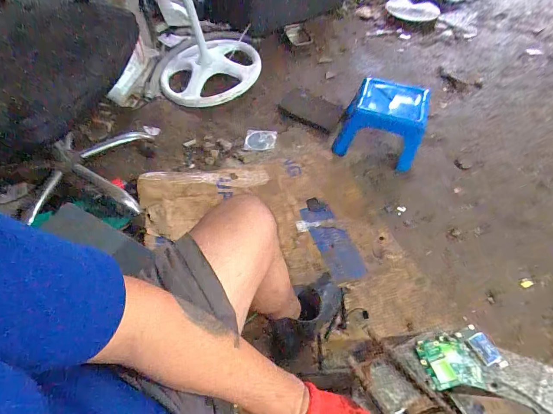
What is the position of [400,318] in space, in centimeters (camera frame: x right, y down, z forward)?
(34.1, 31.2, 91.3)

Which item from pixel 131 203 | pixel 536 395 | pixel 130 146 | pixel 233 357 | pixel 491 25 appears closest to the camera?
pixel 233 357

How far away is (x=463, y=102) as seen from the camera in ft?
5.054

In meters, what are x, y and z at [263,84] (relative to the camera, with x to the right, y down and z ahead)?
(-0.068, -0.573, 1.452)

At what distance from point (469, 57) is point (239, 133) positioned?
1.311 metres

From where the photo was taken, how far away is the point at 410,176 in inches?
49.32

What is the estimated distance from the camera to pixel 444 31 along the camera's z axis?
75.21 inches

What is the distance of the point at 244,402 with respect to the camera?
1.177ft

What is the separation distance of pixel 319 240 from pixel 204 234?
63.1 cm

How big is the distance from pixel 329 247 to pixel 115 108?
96.8 cm

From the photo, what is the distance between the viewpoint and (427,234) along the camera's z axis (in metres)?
1.118

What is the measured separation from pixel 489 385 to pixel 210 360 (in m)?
0.444

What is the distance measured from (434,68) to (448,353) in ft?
5.272

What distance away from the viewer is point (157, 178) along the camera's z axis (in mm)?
1020

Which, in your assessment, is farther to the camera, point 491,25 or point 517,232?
point 491,25

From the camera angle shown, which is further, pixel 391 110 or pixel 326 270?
pixel 391 110

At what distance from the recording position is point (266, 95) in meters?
1.483

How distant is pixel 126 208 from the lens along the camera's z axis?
3.065 feet

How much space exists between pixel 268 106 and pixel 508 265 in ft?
3.680

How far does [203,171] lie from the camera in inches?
44.53

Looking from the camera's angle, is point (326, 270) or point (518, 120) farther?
point (518, 120)

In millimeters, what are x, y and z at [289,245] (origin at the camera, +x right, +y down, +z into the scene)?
(37, 121, 993)

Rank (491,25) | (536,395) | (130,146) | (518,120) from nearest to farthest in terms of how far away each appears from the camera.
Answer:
(536,395), (130,146), (518,120), (491,25)
